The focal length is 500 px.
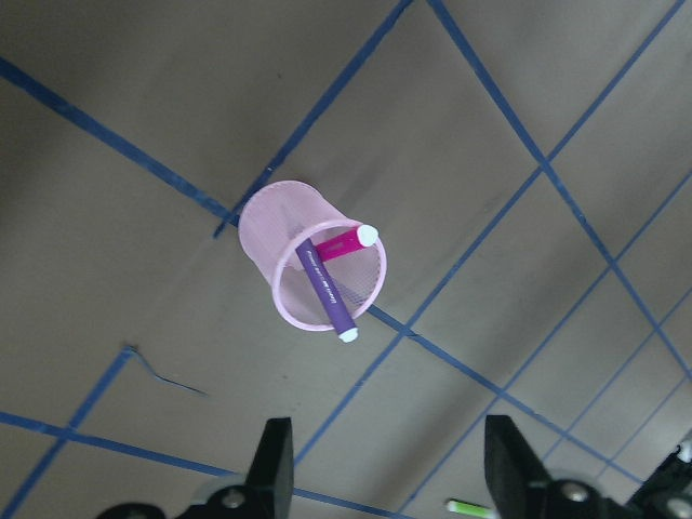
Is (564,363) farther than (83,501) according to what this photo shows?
Yes

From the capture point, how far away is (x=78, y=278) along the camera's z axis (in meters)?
0.38

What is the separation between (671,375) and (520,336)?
50.0 centimetres

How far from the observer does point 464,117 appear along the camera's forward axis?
18.52 inches

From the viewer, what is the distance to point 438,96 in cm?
44.7

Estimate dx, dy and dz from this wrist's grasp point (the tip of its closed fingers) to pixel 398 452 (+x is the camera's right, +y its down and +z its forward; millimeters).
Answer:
(54, 198, 511)

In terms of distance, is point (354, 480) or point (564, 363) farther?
point (564, 363)

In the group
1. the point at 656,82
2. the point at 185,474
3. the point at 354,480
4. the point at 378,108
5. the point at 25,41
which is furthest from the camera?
the point at 354,480

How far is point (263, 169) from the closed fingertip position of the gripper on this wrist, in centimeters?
29.0

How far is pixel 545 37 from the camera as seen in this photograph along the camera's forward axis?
18.49 inches

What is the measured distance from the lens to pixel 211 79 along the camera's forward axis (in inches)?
14.05

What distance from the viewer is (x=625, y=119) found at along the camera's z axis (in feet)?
1.88

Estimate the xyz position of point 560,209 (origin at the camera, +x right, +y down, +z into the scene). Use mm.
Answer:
(251, -62, 593)

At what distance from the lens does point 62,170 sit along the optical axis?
0.34 m

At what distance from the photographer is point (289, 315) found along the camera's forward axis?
35.8 centimetres

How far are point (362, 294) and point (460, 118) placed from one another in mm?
199

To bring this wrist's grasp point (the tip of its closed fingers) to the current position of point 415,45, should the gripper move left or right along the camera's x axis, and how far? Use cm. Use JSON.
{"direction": "right", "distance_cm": 4.3}

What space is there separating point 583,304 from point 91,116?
647 mm

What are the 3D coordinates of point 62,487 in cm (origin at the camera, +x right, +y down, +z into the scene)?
(-26.2, 20.6, 45.6)

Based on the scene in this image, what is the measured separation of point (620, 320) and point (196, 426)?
64.1 centimetres

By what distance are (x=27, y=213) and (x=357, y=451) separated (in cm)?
45.8

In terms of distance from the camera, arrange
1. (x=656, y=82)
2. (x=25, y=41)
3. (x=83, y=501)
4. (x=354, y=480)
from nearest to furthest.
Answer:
(x=25, y=41)
(x=83, y=501)
(x=656, y=82)
(x=354, y=480)

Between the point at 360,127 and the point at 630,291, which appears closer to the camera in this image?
the point at 360,127

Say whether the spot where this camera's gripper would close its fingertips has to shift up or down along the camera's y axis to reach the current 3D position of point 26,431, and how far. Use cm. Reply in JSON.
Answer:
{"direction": "down", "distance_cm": 8.5}

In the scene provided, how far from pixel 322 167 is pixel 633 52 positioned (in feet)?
1.21

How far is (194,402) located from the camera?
1.579ft

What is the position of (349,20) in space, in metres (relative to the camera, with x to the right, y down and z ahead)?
(0.001, -0.184, 0.381)
